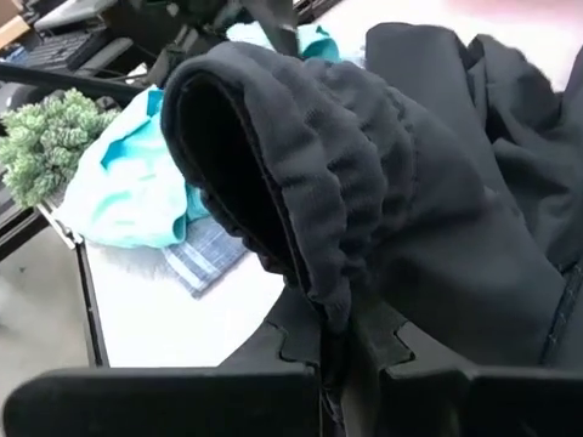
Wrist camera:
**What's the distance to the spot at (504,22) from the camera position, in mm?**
403 mm

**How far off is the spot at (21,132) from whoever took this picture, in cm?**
41.6 cm

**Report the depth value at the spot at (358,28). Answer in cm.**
53.8 cm

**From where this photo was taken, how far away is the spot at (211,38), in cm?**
30.8 cm

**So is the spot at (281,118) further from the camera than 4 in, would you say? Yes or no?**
no

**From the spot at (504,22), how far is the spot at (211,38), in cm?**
30.1 cm

